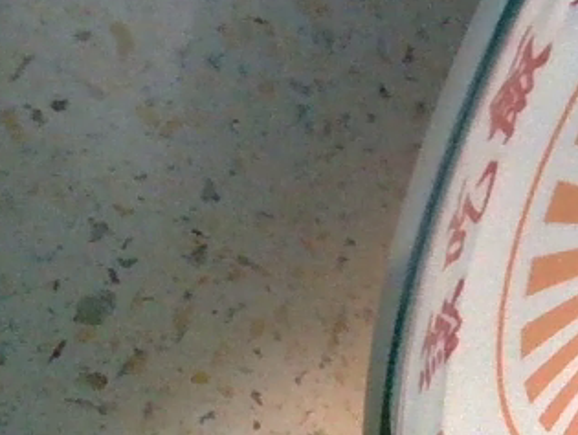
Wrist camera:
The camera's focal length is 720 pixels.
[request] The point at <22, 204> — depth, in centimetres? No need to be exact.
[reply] 8cm
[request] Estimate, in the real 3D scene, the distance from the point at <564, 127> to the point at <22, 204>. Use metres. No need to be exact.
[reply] 0.07m
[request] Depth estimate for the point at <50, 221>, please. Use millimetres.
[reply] 86mm
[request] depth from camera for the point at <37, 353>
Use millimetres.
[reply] 89mm
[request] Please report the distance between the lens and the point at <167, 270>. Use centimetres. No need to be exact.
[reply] 9cm
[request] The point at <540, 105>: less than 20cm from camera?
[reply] Yes
